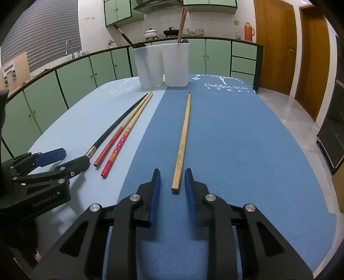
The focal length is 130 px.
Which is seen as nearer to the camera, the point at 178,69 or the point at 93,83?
the point at 178,69

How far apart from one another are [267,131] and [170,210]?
18.7cm

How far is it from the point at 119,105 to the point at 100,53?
1747mm

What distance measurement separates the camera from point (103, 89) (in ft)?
1.371

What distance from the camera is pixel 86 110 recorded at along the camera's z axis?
0.290 meters

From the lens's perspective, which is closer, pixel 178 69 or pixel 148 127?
pixel 148 127

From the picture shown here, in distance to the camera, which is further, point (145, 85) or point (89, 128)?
point (145, 85)

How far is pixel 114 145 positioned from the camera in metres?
0.172

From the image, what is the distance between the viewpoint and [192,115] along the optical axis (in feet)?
0.710

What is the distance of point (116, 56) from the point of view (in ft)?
5.368

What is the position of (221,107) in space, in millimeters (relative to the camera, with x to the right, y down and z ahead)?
(94, -64, 235)

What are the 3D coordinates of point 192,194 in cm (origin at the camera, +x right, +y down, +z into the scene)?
(1.4, 3.7, 8.3)

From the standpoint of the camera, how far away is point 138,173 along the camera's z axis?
5.28 inches

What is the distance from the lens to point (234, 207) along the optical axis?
69 millimetres

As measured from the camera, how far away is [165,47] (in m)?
0.272

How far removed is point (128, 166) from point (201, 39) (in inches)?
77.92
